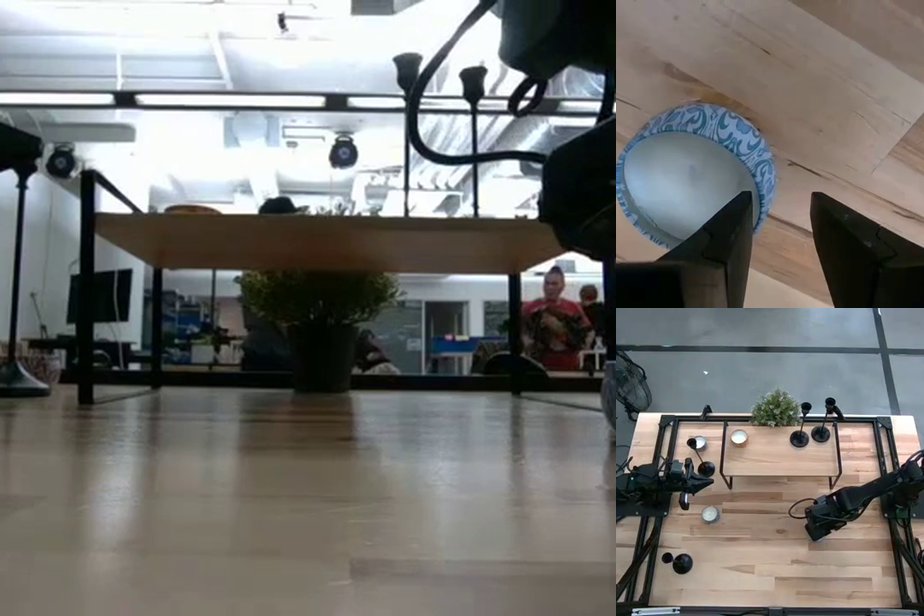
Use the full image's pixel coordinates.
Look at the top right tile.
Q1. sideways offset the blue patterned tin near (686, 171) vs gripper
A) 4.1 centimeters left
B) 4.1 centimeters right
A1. A) 4.1 centimeters left

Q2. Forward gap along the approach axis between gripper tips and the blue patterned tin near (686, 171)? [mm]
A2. 7 millimeters.

